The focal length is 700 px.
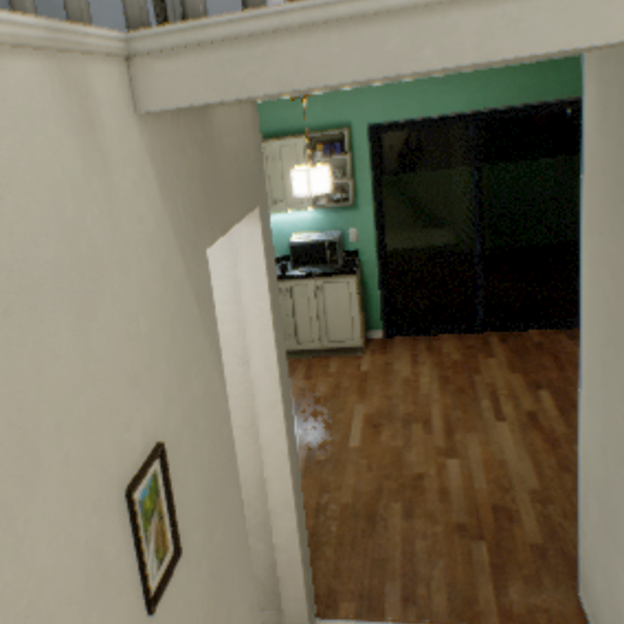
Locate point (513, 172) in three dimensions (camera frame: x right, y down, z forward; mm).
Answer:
(5236, -3734, 19986)

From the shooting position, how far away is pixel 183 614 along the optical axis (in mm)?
1655

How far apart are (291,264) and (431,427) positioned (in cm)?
228

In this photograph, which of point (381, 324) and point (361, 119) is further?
point (381, 324)

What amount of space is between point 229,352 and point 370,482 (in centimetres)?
205

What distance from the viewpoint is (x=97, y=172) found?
4.36ft

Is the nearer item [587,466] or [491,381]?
[587,466]

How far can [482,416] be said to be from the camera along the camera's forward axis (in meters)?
5.57

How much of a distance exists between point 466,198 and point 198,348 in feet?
50.7

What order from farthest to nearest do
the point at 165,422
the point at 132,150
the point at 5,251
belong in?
the point at 165,422, the point at 132,150, the point at 5,251

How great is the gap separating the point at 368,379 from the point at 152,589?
16.6 feet

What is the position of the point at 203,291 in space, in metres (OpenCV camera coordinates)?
(-0.32, -0.06, 1.98)

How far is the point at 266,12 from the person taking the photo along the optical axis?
1444mm

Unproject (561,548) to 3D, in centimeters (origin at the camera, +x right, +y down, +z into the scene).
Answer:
(130, 128, 399)

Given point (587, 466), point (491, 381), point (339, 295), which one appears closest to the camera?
point (587, 466)

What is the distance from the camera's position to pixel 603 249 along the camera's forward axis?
281 centimetres

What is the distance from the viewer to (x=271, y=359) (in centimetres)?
299

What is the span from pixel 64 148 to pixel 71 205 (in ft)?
0.33

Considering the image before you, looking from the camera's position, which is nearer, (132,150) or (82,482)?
(82,482)

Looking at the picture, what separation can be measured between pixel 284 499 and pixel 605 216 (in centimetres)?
174

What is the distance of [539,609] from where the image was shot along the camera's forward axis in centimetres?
354

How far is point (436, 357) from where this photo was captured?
685 cm

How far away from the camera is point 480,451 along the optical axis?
5059 mm
